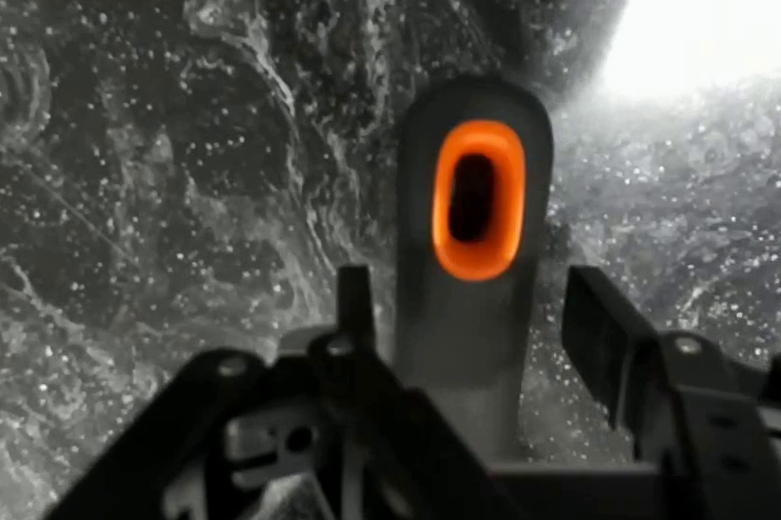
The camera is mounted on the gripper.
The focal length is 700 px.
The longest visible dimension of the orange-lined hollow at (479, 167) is 3.9 cm.
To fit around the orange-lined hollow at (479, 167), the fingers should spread 2.2 cm.
